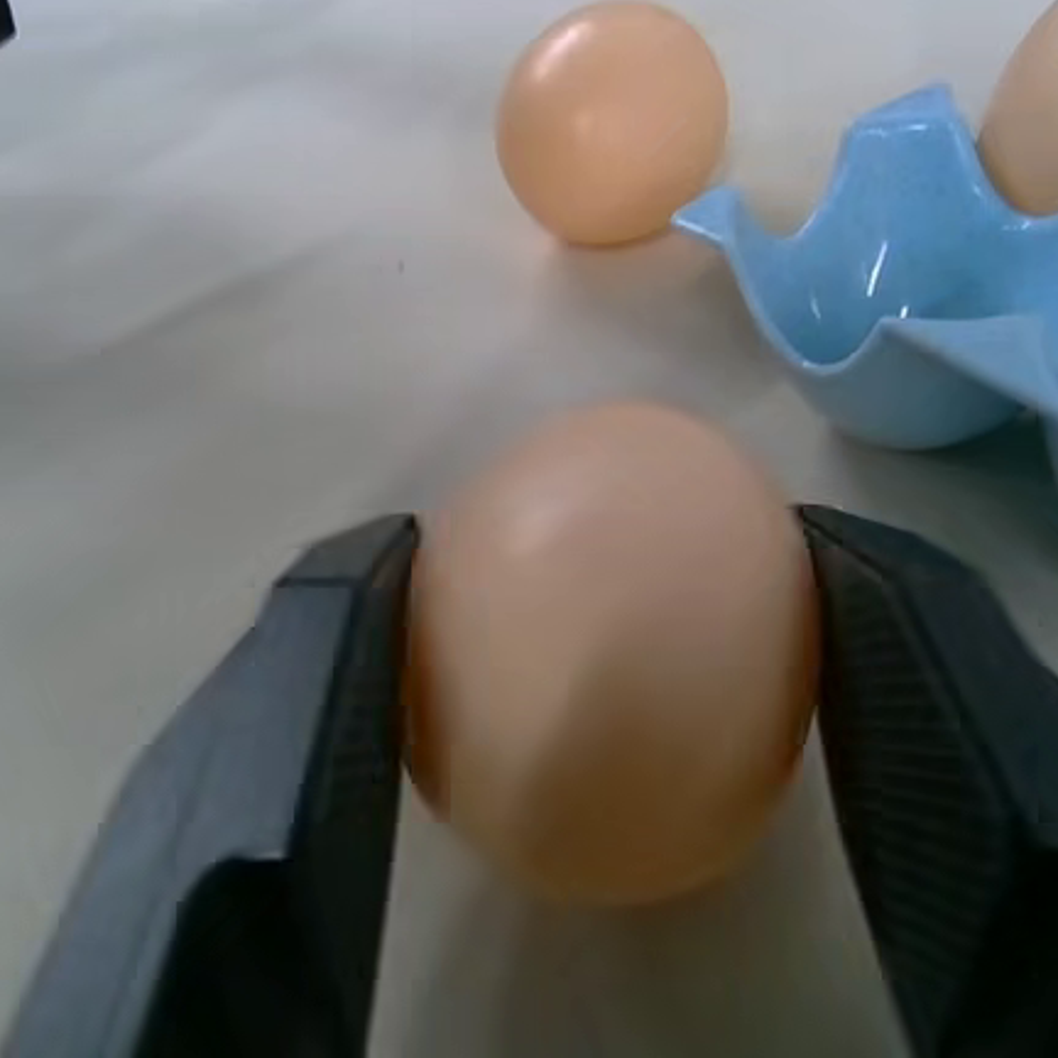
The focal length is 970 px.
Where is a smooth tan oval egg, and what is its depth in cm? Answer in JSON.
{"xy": [603, 640], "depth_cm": 8.0}
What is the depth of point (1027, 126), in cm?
15.6
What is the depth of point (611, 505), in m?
0.09
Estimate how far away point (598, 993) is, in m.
0.09
